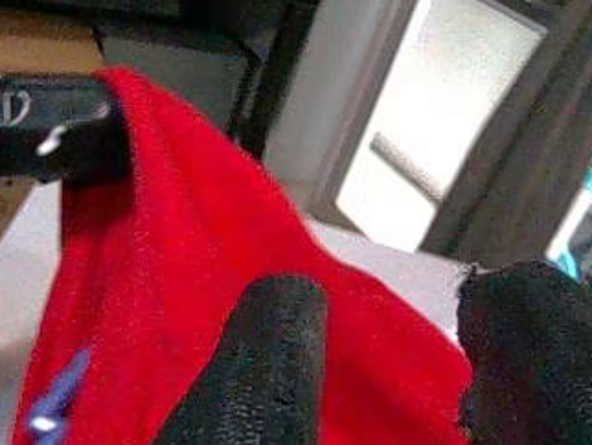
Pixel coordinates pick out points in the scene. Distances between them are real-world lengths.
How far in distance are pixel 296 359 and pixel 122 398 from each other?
0.342 ft

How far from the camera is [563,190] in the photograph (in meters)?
1.300

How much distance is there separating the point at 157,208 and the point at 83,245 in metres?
0.044

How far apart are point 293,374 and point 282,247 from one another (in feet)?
0.539

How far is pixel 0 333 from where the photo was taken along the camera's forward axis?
14.08 inches

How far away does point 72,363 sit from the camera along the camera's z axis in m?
0.211

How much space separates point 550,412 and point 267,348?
29 millimetres

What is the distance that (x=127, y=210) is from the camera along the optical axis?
0.756 ft

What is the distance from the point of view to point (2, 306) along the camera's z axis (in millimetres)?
380

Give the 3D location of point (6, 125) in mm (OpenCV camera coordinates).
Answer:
(-80, -27, 210)

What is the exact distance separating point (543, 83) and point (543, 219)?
0.800 feet

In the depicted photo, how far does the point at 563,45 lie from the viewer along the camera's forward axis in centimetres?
127.6

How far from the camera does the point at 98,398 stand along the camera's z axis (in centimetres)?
17.1

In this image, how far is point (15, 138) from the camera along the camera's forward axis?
8.34 inches

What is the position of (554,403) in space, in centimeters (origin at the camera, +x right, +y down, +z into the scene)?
(2.4, 1.7, 6.8)

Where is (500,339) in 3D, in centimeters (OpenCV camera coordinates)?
(2.3, 1.3, 8.1)

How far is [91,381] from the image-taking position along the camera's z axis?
0.174 metres
